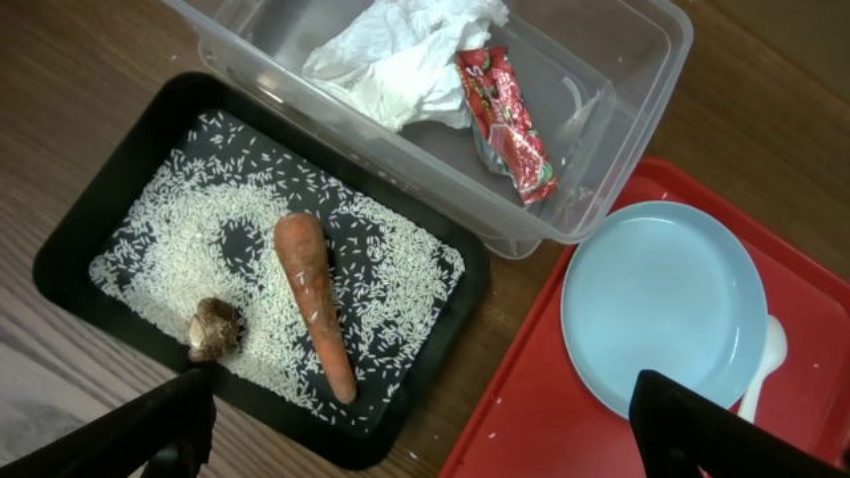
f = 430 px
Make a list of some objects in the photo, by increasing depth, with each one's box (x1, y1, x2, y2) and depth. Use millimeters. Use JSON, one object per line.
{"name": "brown root vegetable", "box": [189, 297, 239, 362], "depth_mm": 294}
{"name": "black tray", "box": [33, 73, 489, 469], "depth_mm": 295}
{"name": "brown root vegetable", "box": [275, 212, 356, 404], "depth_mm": 305}
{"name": "white crumpled tissue", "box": [301, 0, 509, 131], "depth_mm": 339}
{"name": "red tray", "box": [441, 158, 850, 478], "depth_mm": 348}
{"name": "red snack wrapper", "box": [456, 46, 556, 204], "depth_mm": 355}
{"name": "light blue plate", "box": [562, 202, 768, 417], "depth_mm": 372}
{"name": "white plastic spoon", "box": [737, 316, 788, 424], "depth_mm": 372}
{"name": "clear plastic container", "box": [167, 0, 692, 258], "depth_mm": 377}

